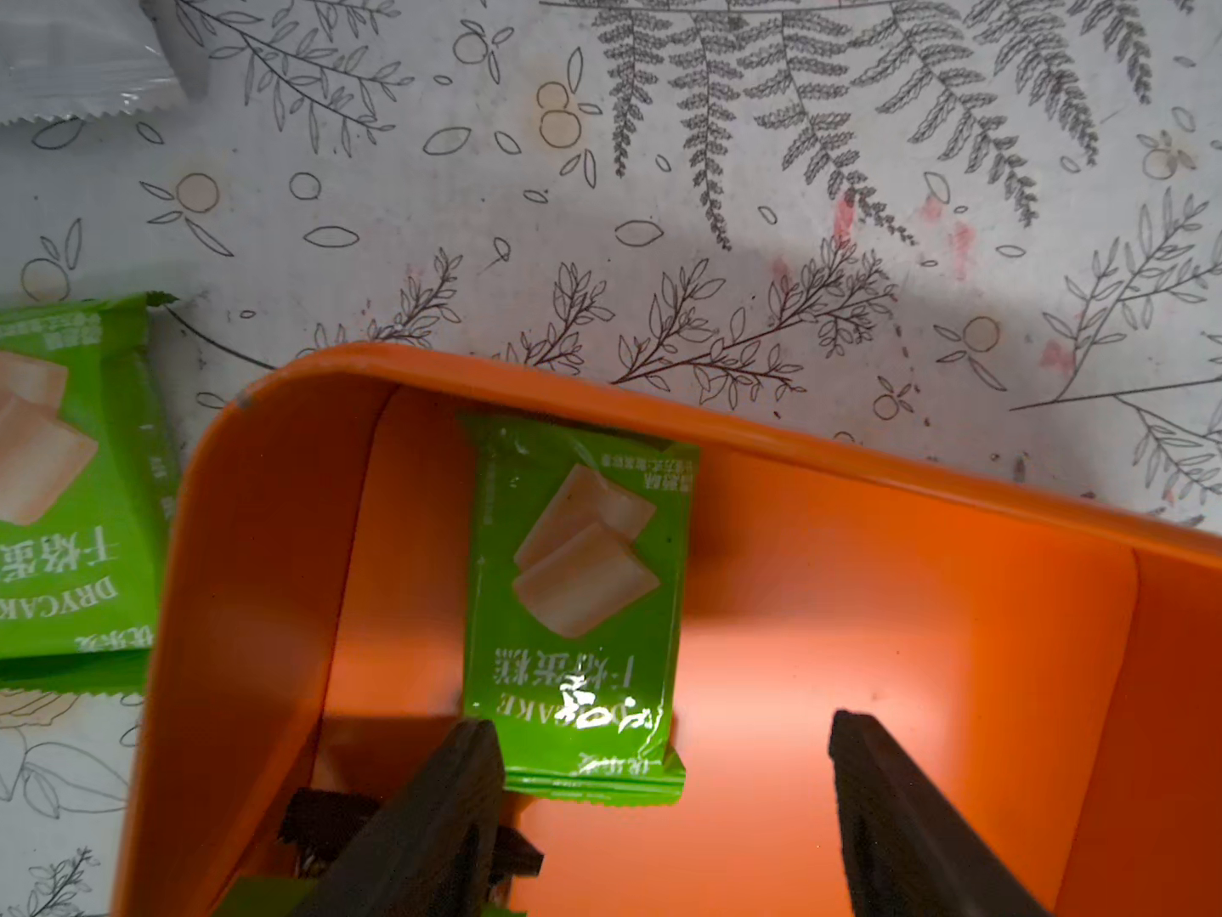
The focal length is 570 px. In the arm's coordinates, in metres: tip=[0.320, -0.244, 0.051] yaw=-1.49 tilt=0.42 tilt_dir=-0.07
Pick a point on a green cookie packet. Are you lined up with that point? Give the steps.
Green cookie packet: pixel (579, 600)
Spot straight below the gripper: (645, 681)
Offset right in the picture: about -0.013 m
Offset up in the picture: about 0.015 m
Picture right, in the arm's axes = (cos(yaw), sin(yaw)) = (cos(-1.49), sin(-1.49)) = (0.081, -0.997)
Picture up, in the arm's axes = (-sin(yaw), cos(yaw)) = (0.997, 0.081)
Move = offset right * picture right + offset up * picture up = -0.013 * (0.081, -0.997) + 0.015 * (0.997, 0.081) = (0.014, 0.014) m
New position = tip + move = (0.320, -0.244) + (0.014, 0.014) = (0.334, -0.230) m
Distance to move = sqrt(0.014^2 + 0.014^2) = 0.01980 m
Lined up (within 0.02 m)? 0.01980 < 0.02, so yes
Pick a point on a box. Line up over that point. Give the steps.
Box: pixel (934, 609)
Spot straight below the gripper: (645, 681)
Offset right in the picture: about 0.071 m
Offset up in the picture: about 0.004 m
Picture right, in the arm's axes = (cos(yaw), sin(yaw)) = (cos(-1.49), sin(-1.49)) = (0.081, -0.997)
Picture up, in the arm's axes = (-sin(yaw), cos(yaw)) = (0.997, 0.081)
Move = offset right * picture right + offset up * picture up = 0.071 * (0.081, -0.997) + 0.004 * (0.997, 0.081) = (0.010, -0.070) m
New position = tip + move = (0.320, -0.244) + (0.010, -0.070) = (0.330, -0.314) m
Distance to move = sqrt(0.010^2 + (-0.070)^2) = 0.071 m
Already lined up (within 0.02 m)? 0.071 >= 0.02, so no
